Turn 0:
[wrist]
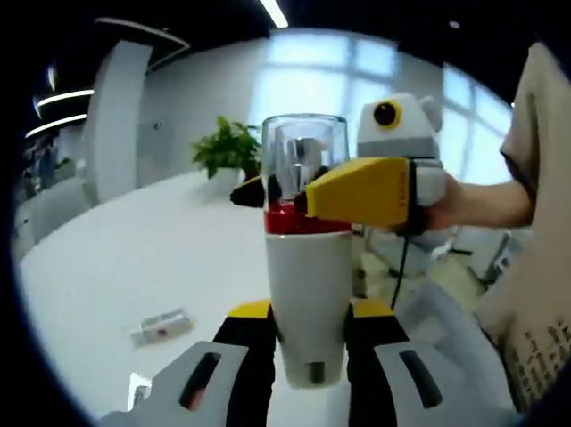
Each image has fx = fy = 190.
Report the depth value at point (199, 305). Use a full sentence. The estimated depth of point (199, 305) from the camera is 28.1 centimetres.
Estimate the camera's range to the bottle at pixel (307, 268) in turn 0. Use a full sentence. The camera's distance to the bottle at pixel (307, 268) in turn 0 comes out to 7.5 centimetres.
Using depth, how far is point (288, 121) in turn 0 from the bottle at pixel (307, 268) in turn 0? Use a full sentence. Going straight from point (288, 121) in turn 0 to the bottle at pixel (307, 268) in turn 0 covers 6.2 centimetres.
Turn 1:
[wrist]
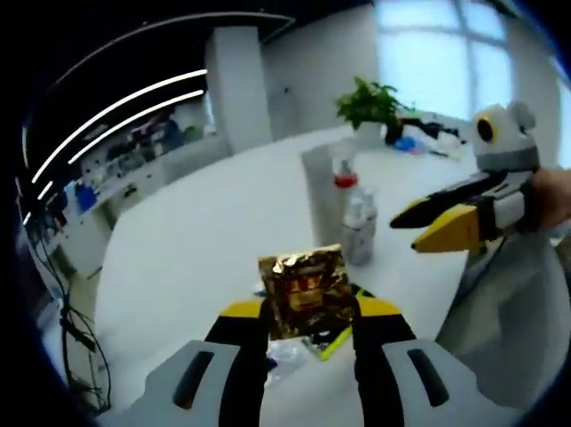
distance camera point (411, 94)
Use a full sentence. From the viewpoint of this photo, point (411, 94) is 149.3 centimetres away.
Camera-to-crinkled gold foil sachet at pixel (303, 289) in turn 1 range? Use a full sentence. The crinkled gold foil sachet at pixel (303, 289) in turn 1 is at a depth of 12.3 centimetres.
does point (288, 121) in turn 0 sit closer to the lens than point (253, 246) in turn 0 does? Yes.
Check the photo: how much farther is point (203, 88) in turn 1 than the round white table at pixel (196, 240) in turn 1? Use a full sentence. Along the depth axis, point (203, 88) in turn 1 lies beyond the round white table at pixel (196, 240) in turn 1 by 319.9 centimetres.
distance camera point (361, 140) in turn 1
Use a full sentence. In camera coordinates, point (361, 140) in turn 1 has a depth of 90.3 centimetres.
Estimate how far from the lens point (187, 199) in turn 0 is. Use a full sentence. The depth of point (187, 199) in turn 0 is 75.4 centimetres.
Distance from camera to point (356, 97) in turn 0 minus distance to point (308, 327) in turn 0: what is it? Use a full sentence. Point (356, 97) in turn 0 is more remote from the camera than point (308, 327) in turn 0 by 167.9 centimetres.
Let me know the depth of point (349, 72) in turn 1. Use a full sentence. The estimated depth of point (349, 72) in turn 1 from the camera is 183.5 centimetres.
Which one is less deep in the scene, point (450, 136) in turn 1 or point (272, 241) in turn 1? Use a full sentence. Looking at point (450, 136) in turn 1 and point (272, 241) in turn 1, what sits nearer the lens is point (272, 241) in turn 1.
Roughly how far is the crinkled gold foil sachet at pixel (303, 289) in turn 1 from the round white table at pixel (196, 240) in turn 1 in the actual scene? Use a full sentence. Going straight from the crinkled gold foil sachet at pixel (303, 289) in turn 1 to the round white table at pixel (196, 240) in turn 1 covers 38.8 centimetres.
